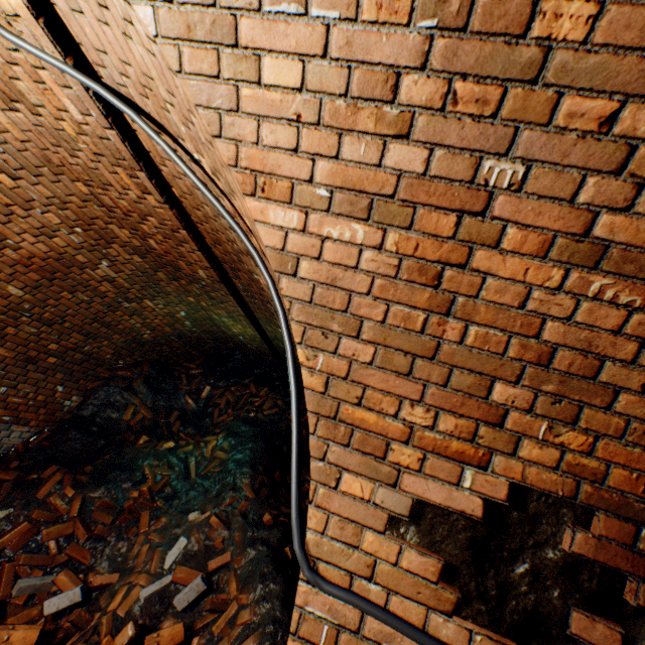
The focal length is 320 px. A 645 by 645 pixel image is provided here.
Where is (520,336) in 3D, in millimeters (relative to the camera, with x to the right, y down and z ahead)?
(733, 50, 1193)

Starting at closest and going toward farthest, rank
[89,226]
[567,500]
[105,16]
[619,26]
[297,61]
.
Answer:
[619,26]
[297,61]
[567,500]
[105,16]
[89,226]

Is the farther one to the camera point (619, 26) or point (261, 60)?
point (261, 60)

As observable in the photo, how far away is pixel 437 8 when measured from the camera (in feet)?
2.92

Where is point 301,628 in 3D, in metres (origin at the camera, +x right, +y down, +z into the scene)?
(-0.08, 1.21, 1.28)

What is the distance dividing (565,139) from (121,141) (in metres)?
2.34

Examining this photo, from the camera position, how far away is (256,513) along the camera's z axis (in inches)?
156

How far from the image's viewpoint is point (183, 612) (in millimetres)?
3283

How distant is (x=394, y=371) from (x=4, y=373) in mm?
5267

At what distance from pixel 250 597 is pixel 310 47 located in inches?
160

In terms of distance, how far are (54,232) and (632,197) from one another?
14.6ft

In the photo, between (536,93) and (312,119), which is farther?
(312,119)

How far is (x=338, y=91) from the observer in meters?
1.06

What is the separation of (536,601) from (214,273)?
342 cm

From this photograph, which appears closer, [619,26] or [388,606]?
[619,26]

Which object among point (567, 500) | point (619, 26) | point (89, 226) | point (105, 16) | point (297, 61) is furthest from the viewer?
point (89, 226)

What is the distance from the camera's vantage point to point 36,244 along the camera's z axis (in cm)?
341

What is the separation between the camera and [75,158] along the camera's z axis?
2.37 metres

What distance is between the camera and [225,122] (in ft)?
3.99

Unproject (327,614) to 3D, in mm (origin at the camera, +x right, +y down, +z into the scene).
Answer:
(18, 1159, 1281)

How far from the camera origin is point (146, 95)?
1.65m

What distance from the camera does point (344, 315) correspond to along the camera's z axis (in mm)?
1341

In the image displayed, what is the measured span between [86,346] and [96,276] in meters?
1.52
